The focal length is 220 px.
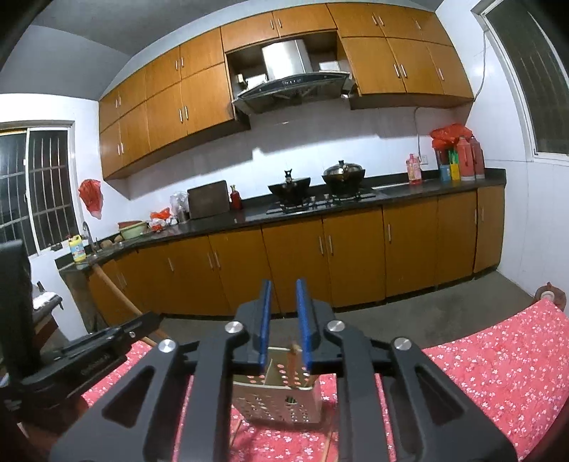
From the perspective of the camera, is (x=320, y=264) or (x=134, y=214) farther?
(x=134, y=214)

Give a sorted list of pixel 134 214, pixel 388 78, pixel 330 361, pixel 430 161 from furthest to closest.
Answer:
pixel 134 214
pixel 430 161
pixel 388 78
pixel 330 361

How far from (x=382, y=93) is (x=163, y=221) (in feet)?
7.286

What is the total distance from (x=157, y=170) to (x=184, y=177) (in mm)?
378

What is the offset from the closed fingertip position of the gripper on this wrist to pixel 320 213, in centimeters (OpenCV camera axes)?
(21.8, -14.7, 114.3)

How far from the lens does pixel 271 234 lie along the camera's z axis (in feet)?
4.423

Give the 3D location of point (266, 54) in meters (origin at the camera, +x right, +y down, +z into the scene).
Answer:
(-0.133, -1.365, 1.274)

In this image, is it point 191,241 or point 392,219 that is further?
point 191,241

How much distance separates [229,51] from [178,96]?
54.6 centimetres

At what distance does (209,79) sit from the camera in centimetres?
131.1

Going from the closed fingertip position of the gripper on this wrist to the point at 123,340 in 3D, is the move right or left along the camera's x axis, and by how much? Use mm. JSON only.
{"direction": "left", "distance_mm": 109}

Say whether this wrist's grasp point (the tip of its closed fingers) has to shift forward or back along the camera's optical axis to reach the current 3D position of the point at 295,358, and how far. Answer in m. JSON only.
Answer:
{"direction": "forward", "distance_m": 0.115}

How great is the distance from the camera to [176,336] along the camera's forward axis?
144.8 cm

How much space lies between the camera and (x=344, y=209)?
1.249 m

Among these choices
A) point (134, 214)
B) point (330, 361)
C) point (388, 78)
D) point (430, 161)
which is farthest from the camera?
point (134, 214)

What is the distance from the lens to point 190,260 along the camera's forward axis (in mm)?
1482

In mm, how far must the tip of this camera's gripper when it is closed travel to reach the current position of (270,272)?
1310

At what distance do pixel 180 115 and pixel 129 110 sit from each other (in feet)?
2.253

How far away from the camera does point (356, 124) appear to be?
1.609 meters

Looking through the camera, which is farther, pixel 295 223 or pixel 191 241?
pixel 191 241

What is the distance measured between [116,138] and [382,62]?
243.8 cm

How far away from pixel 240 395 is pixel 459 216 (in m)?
1.589

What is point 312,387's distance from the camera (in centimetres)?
18.9

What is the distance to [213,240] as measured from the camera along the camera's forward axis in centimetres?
141.1

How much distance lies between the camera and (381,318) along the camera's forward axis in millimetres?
1259

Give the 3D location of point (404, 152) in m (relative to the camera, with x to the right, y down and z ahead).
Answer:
(1.045, -0.682, 1.597)

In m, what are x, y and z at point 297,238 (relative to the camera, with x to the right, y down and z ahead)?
(0.084, 0.040, 1.331)
